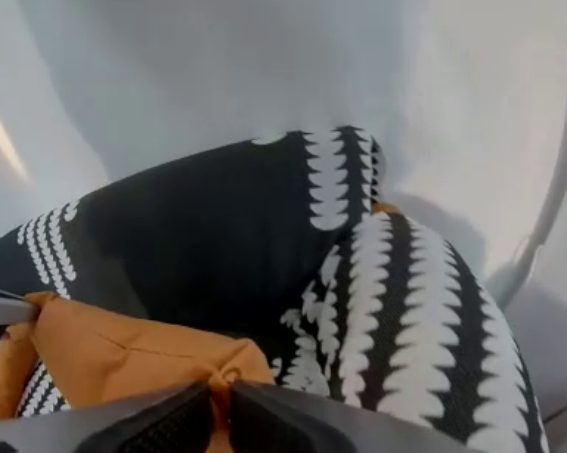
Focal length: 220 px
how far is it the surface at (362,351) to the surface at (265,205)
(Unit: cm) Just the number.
20.0
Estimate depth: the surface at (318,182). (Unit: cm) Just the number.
28.2
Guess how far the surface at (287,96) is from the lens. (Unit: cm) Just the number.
29.1
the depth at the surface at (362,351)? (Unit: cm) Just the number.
17.4
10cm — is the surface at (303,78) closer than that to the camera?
No
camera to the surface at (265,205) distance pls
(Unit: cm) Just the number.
29.4
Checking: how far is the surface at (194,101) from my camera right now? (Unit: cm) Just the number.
28.5
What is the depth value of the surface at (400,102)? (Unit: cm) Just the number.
29.3
